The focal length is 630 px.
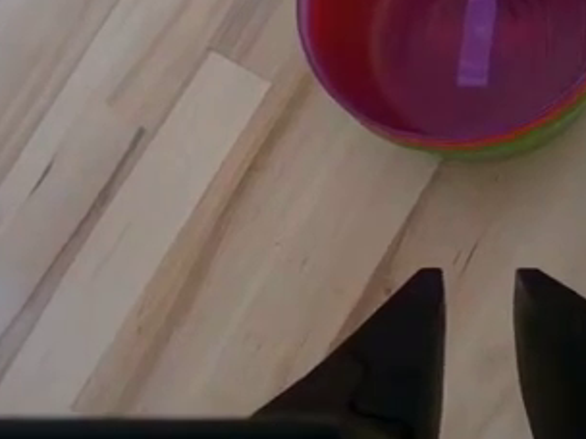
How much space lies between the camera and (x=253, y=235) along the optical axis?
0.946ft

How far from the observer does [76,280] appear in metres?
0.328

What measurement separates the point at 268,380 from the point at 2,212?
0.582 ft

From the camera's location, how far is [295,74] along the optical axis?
295mm

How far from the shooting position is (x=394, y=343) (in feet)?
0.247

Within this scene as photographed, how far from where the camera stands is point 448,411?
23.5 cm

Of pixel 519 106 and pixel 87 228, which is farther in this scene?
pixel 87 228

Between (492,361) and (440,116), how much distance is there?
0.328ft

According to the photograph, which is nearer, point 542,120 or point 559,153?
point 542,120

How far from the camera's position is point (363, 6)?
10.06 inches

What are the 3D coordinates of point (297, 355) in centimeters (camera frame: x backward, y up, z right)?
(-26.8, -5.7, 0.3)

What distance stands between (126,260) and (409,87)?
0.157m

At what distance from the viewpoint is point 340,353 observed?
0.245 feet

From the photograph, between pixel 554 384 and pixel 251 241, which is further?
pixel 251 241

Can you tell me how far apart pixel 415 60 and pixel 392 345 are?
8.16 inches

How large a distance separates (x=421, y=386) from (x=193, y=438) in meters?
0.039

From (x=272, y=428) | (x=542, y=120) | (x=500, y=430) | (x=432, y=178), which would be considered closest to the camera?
(x=272, y=428)

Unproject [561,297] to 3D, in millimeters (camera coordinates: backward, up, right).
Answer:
(-86, -12, 39)

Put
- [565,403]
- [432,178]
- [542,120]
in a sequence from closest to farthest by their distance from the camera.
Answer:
[565,403] < [542,120] < [432,178]

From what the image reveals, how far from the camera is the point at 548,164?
23.4 centimetres

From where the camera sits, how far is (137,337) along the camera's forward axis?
0.306m

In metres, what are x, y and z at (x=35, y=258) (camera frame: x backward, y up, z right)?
(-0.342, -0.019, -0.124)
